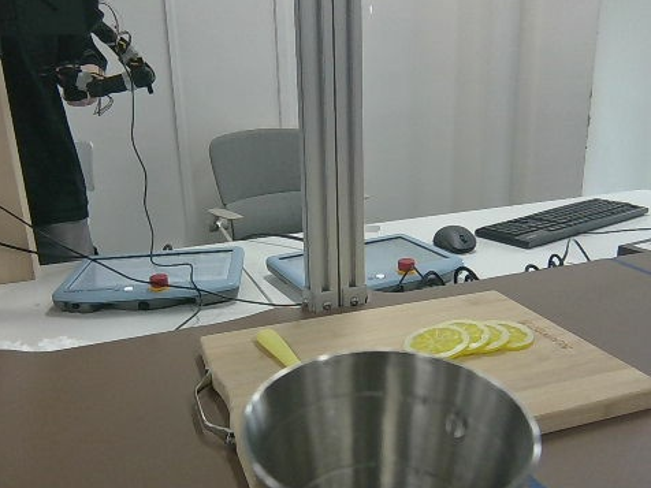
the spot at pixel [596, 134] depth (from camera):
2.37 m
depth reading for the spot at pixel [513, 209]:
1.58 m
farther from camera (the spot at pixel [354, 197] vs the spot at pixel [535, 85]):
The spot at pixel [535, 85]
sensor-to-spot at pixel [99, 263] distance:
1.16 m
